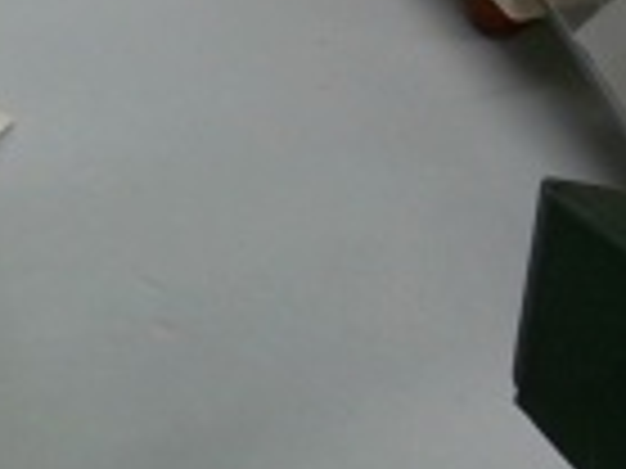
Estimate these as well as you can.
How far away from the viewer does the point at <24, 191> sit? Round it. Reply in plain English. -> 18 cm or so.
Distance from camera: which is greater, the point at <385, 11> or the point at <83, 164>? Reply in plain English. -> It's the point at <385, 11>.
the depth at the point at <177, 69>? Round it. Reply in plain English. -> Roughly 22 cm.
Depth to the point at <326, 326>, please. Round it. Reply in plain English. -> I'd estimate 19 cm.
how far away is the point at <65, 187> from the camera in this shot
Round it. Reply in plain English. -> The depth is 19 cm.
